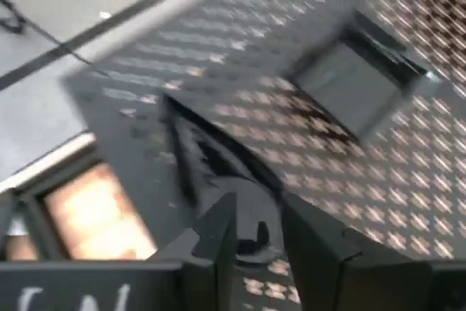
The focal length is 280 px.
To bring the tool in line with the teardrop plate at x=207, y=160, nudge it left.
